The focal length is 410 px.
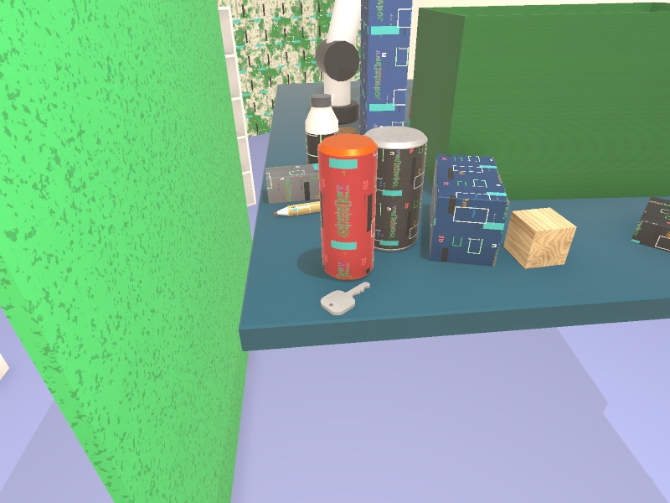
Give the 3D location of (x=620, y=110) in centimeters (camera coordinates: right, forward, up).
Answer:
(34.6, 50.2, 17.1)

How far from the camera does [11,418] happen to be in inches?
45.45

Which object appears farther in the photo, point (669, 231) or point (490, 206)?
point (669, 231)

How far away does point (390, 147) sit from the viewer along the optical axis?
1.296 feet

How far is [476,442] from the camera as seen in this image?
3.504 ft

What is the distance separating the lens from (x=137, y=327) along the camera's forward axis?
20.08 inches

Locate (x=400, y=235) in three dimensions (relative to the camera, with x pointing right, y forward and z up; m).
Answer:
(0.071, 0.446, 0.018)

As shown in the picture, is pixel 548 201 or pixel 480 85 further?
pixel 548 201

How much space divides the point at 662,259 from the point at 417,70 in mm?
448

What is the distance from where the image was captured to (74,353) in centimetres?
37.3

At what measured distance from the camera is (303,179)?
0.557 meters

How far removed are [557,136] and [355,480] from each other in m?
0.869

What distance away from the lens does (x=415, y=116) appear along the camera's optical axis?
0.710 meters

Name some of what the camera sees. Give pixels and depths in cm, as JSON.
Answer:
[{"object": "box", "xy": [466, 210], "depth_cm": 40.3}, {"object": "key", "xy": [342, 299], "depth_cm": 38.4}, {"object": "can", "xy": [398, 185], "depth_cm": 41.4}]

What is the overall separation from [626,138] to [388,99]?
30.7 cm

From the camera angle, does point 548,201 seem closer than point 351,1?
Yes

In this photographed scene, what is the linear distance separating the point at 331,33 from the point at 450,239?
601 mm

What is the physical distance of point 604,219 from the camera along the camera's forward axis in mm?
513
